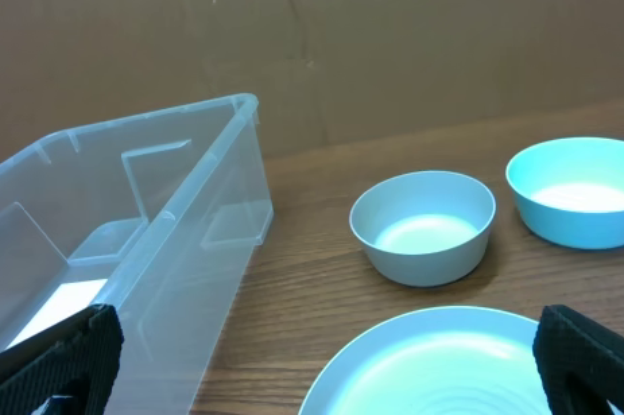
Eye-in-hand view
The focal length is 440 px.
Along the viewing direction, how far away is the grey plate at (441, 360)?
~11.3 inches
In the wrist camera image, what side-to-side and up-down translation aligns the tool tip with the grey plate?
3.0 inches right and 6.3 inches down
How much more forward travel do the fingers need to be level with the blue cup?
~11.6 inches
